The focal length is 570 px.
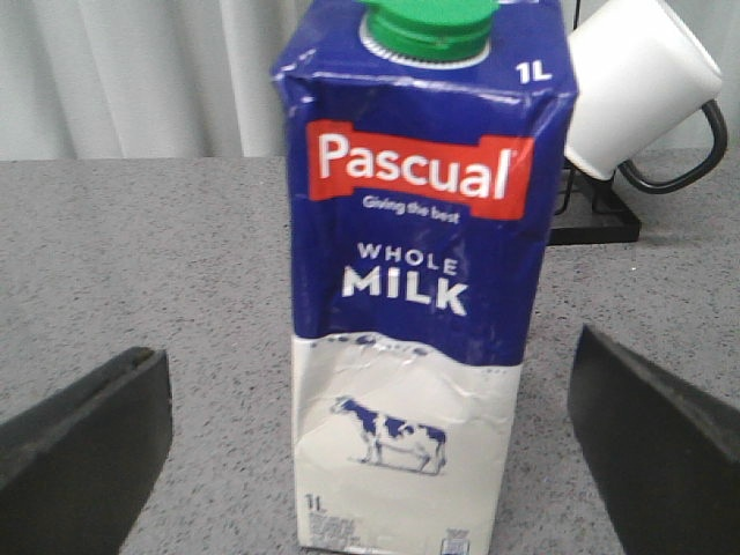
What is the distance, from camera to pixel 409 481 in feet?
0.63

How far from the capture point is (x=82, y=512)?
0.07 m

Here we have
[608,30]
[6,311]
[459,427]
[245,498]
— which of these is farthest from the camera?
[6,311]

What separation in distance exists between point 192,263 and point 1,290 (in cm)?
12.4

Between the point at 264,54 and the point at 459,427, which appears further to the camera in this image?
the point at 264,54

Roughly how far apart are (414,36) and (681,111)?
271 mm

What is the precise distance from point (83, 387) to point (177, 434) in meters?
0.22

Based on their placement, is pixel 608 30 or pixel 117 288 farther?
pixel 117 288

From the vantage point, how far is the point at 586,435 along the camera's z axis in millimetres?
94

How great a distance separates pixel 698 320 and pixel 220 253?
318 mm

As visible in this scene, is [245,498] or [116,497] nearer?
[116,497]

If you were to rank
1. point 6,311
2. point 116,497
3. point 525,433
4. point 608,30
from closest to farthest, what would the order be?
point 116,497
point 525,433
point 608,30
point 6,311

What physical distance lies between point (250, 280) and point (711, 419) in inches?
13.42

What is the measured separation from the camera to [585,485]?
0.25m

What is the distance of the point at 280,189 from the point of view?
50.1 centimetres

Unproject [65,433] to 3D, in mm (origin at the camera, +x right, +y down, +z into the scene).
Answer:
(-37, 22, 69)

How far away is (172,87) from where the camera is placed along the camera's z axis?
536 millimetres

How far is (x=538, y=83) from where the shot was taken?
0.13 m

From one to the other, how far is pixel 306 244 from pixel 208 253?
0.28 m

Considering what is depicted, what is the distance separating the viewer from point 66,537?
2.68 inches

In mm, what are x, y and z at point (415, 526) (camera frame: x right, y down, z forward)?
(16, 98, 205)

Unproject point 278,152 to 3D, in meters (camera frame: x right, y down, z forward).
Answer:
(-0.093, -0.100, 0.565)

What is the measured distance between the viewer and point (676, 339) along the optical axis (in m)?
0.33
